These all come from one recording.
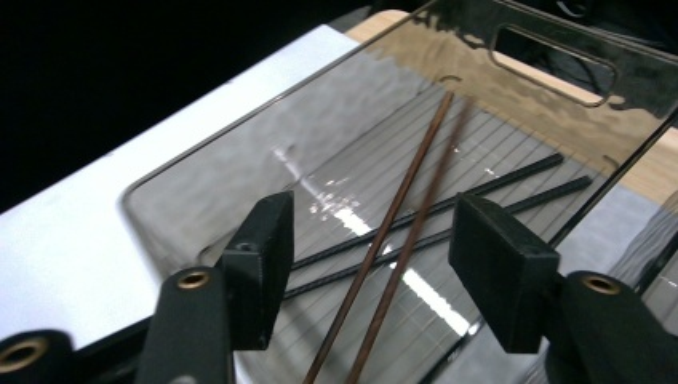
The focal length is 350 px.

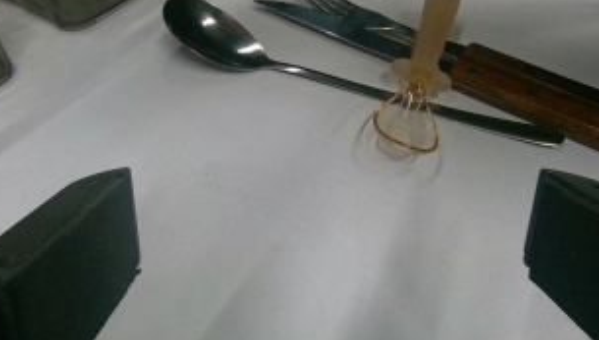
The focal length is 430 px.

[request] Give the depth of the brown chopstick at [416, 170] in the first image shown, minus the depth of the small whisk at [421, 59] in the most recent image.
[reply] 0.053 metres.
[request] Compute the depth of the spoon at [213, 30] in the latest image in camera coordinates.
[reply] 0.189 metres.
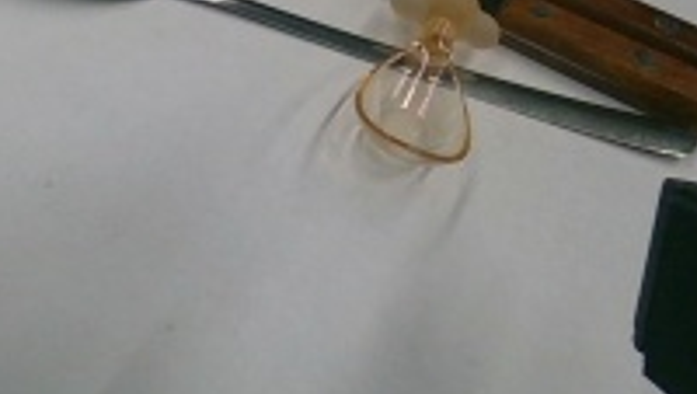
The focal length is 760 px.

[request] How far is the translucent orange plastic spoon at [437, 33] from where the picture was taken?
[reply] 0.187 metres.
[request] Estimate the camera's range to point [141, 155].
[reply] 0.158 metres.
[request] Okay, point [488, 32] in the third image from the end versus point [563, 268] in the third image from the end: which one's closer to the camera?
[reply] Point [563, 268] in the third image from the end.
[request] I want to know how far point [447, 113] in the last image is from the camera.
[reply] 0.187 metres.
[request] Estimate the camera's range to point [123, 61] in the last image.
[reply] 0.172 metres.
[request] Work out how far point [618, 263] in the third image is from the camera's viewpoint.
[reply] 0.173 metres.
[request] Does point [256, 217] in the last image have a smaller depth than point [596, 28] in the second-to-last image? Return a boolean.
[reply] True
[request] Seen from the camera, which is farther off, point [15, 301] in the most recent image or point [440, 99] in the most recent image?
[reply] Point [440, 99] in the most recent image.
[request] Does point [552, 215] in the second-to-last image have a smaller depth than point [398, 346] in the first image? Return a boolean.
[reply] True
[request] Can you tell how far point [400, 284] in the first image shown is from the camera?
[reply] 0.204 metres.
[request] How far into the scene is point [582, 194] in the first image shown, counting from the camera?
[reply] 0.218 metres.
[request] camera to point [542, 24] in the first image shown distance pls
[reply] 0.214 metres.
